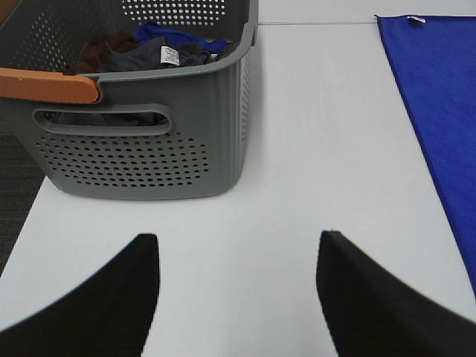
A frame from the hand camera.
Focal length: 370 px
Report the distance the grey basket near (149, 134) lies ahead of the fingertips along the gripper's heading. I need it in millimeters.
218 millimetres

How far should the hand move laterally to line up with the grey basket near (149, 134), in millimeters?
75 millimetres to the left

